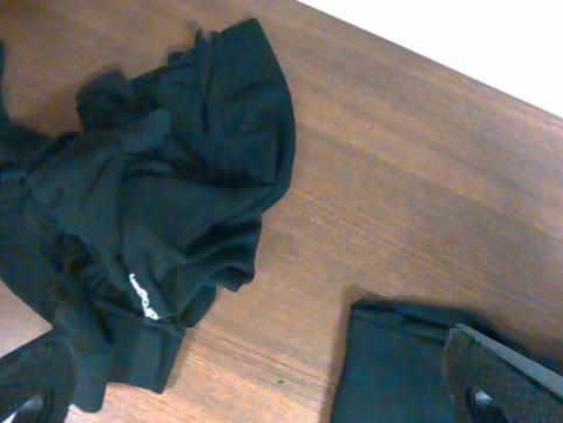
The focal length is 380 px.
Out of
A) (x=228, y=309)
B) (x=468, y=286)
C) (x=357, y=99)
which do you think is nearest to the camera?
(x=228, y=309)

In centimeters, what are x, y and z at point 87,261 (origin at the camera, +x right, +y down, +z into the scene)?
(-18.0, 4.6, 34.2)

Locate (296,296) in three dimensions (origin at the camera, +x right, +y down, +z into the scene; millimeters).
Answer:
(15, 90, 404)

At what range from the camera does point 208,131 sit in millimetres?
403

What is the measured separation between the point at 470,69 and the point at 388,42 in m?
0.104

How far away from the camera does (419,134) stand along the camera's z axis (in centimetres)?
45.7

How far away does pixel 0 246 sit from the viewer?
13.91 inches

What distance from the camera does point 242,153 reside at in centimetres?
40.1

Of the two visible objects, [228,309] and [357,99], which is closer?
[228,309]

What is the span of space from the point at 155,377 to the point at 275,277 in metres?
0.151

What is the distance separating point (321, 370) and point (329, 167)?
21.8 cm

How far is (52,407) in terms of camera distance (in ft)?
0.272

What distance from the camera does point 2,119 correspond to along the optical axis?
40.4 cm

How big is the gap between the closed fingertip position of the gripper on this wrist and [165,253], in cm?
24.1

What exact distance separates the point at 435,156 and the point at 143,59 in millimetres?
362

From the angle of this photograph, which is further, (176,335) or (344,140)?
(344,140)

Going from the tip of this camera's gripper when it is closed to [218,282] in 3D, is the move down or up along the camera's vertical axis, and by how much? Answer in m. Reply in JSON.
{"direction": "down", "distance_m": 0.029}

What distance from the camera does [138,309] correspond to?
35.1 centimetres

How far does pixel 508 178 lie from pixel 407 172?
0.122m

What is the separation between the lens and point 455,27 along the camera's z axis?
1.395 ft

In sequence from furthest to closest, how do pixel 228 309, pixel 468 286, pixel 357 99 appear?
pixel 357 99 → pixel 468 286 → pixel 228 309

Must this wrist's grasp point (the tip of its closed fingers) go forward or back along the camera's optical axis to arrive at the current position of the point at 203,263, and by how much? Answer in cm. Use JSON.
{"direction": "forward", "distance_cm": 23.9}

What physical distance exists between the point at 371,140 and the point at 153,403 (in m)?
0.366

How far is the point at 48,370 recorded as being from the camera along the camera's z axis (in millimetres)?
81

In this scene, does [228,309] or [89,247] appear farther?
[228,309]

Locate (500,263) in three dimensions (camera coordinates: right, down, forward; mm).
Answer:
(244, 58, 435)

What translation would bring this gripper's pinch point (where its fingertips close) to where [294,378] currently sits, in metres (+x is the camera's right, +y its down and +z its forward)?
(0.019, 0.136, 0.292)
